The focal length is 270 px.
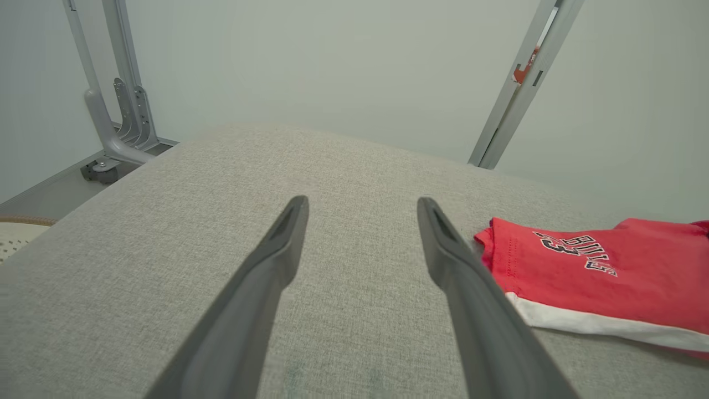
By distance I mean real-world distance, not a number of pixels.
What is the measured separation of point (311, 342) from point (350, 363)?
29mm

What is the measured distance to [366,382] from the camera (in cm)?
16.1

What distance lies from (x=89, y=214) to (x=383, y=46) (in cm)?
60.9

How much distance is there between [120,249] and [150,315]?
72 millimetres

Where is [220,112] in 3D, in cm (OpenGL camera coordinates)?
(-38.9, 23.0, -78.8)

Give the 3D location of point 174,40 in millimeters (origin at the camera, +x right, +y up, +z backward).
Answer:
(-472, 397, -697)

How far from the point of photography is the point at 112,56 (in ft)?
2.37

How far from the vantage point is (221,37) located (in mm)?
673

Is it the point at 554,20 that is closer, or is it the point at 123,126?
the point at 554,20

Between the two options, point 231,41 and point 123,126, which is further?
point 123,126

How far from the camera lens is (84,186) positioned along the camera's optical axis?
0.76 metres

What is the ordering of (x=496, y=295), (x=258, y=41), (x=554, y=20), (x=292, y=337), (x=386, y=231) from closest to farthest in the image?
(x=496, y=295), (x=292, y=337), (x=386, y=231), (x=554, y=20), (x=258, y=41)

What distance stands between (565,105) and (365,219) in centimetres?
63.9

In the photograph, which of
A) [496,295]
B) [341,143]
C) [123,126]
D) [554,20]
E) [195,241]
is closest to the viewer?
[496,295]

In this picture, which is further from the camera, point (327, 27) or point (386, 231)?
point (327, 27)

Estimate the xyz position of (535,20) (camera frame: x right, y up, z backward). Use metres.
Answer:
(0.380, 0.355, -0.545)

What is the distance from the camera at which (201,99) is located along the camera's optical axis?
0.78 m

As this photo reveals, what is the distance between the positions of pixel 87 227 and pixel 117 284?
0.269ft

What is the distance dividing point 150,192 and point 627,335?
43.6 centimetres

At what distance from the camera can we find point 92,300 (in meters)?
0.17

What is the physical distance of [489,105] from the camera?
2.128 feet

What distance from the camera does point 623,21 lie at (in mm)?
513

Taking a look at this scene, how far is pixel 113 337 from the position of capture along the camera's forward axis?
158 millimetres
